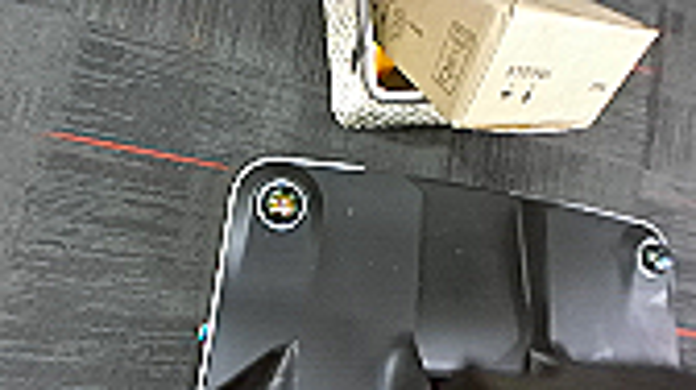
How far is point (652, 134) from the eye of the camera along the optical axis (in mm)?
929

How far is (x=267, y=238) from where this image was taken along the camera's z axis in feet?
1.325

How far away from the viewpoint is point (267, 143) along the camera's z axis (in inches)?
26.60

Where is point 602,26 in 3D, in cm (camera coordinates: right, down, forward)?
(31.6, -21.7, 44.8)

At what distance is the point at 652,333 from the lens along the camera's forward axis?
52.6cm

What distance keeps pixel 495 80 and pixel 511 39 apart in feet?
0.156

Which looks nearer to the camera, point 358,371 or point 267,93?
point 358,371

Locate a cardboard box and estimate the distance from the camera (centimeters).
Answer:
(511, 51), 41.8 centimeters

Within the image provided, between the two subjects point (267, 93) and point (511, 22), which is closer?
point (511, 22)

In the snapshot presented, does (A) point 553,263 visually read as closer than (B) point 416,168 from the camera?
Yes

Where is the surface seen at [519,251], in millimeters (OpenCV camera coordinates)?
(253, 65, 529)

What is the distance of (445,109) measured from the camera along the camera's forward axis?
474mm

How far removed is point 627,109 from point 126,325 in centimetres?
118.1

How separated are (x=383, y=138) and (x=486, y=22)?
349 mm

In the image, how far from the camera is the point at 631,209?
2.955 ft

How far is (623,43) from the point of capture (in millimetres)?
479

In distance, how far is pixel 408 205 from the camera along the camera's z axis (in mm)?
455

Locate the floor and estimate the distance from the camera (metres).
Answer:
(126, 226), 0.610 metres

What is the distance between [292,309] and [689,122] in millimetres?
1162
